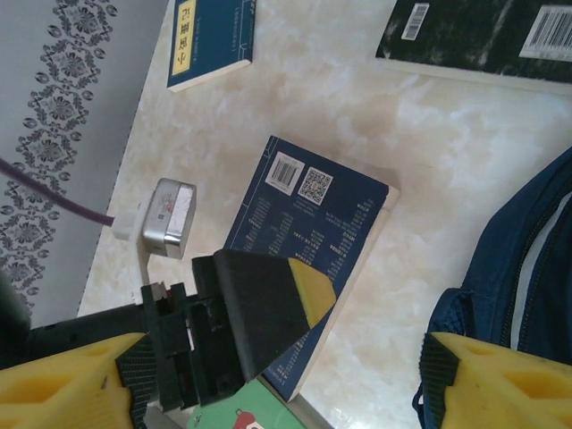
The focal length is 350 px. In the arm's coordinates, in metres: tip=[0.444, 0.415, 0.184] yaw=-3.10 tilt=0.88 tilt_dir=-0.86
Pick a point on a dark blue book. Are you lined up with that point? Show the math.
Dark blue book: at (308, 228)
Where the gripper would land if lowered straight down: (444, 312)
Error right in the image ≈ -0.094 m
Error up in the image ≈ 0.063 m
Image right, in the arm's axes = (cos(yaw), sin(yaw)) = (cos(-3.10), sin(-3.10)) = (-0.999, -0.042)
Image up, in the arm's axes = (-sin(yaw), cos(yaw)) = (0.042, -0.999)
Move = error right × image right + error up × image up = -0.094 × (-0.999, -0.042) + 0.063 × (0.042, -0.999) = (0.097, -0.059) m
Target = tip + move = (0.444, 0.415) + (0.097, -0.059) = (0.541, 0.356) m
Distance to move = √(0.097² + (-0.059)²) = 0.114 m
Lined up (within 0.02 m)? 0.114 ≥ 0.02, so no
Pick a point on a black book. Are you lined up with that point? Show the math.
Black book: at (483, 36)
Where the gripper would land if lowered straight down: (444, 312)
Error right in the image ≈ 0.043 m
Error up in the image ≈ 0.168 m
Image right, in the arm's axes = (cos(yaw), sin(yaw)) = (cos(-3.10), sin(-3.10)) = (-0.999, -0.042)
Image up, in the arm's axes = (-sin(yaw), cos(yaw)) = (0.042, -0.999)
Move = error right × image right + error up × image up = 0.043 × (-0.999, -0.042) + 0.168 × (0.042, -0.999) = (-0.036, -0.170) m
Target = tip + move = (0.444, 0.415) + (-0.036, -0.170) = (0.408, 0.245) m
Distance to move = √((-0.036)² + (-0.170)²) = 0.174 m
Lined up (within 0.02 m)? 0.174 ≥ 0.02, so no
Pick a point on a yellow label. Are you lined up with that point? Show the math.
Yellow label: at (184, 36)
Where the gripper would land if lowered straight down: (444, 312)
Error right in the image ≈ -0.257 m
Error up in the image ≈ 0.313 m
Image right, in the arm's axes = (cos(yaw), sin(yaw)) = (cos(-3.10), sin(-3.10)) = (-0.999, -0.042)
Image up, in the arm's axes = (-sin(yaw), cos(yaw)) = (0.042, -0.999)
Move = error right × image right + error up × image up = -0.257 × (-0.999, -0.042) + 0.313 × (0.042, -0.999) = (0.270, -0.302) m
Target = tip + move = (0.444, 0.415) + (0.270, -0.302) = (0.714, 0.113) m
Distance to move = √(0.270² + (-0.302)²) = 0.405 m
Lined up (within 0.02 m)? 0.405 ≥ 0.02, so no
